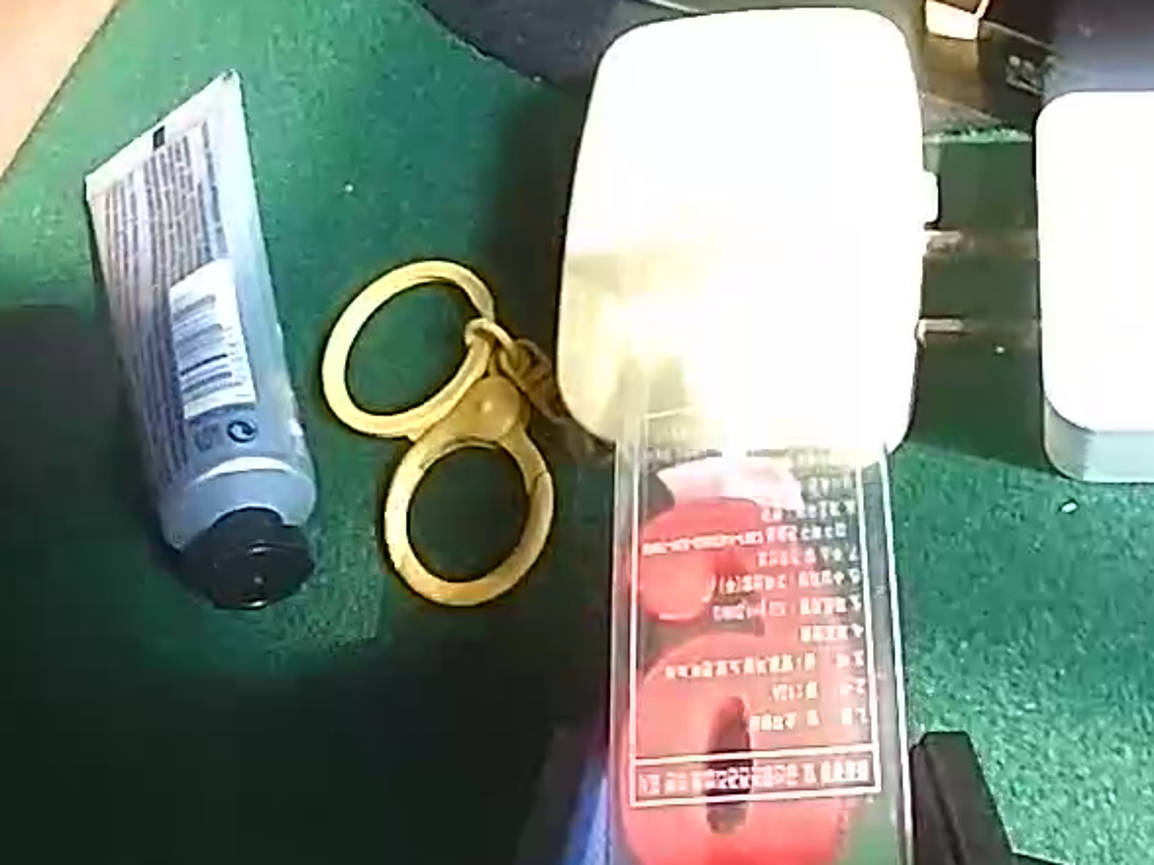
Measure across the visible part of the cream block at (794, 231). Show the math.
True size ≈ 4.7 cm
Edge pixels: (569, 215), (928, 242)
Apparent size = √((928 - 569)² + (242 - 215)²) = 360 px
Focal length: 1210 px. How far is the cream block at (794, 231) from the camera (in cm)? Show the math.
Distance = focal length × true size / apparent size = 1210 × 4.7 / 360 = 15.8 cm
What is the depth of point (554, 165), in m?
0.19
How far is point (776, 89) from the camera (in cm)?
15.6
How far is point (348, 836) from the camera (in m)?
0.16
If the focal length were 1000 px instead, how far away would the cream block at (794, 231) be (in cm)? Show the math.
Distance = focal length × true size / apparent size = 1000 × 4.7 / 360 = 13.1 cm
